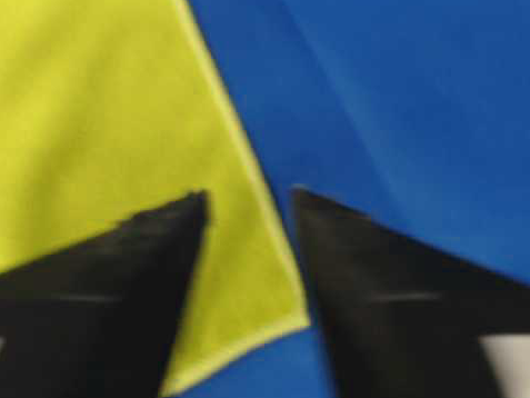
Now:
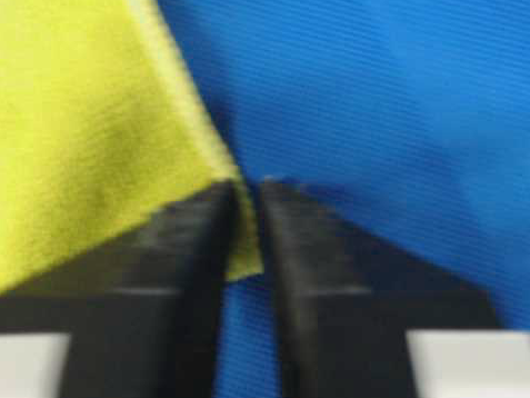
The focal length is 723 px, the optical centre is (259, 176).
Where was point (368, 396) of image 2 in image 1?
on the gripper
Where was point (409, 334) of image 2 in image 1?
on the gripper
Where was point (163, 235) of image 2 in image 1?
on the gripper
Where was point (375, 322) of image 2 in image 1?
on the gripper
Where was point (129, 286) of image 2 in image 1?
on the gripper
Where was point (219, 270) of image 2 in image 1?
on the gripper
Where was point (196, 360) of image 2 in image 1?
on the gripper
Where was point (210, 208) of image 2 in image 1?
on the gripper
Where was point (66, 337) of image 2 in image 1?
on the gripper
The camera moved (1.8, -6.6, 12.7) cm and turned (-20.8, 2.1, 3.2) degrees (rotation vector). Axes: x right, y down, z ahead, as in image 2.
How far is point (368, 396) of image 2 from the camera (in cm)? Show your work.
Match in image 1: it moves with the camera, so can't triangulate
Estimated depth ≈ 7.5 cm
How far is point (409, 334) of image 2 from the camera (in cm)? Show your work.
Match in image 1: it moves with the camera, so can't triangulate
Estimated depth ≈ 7.8 cm
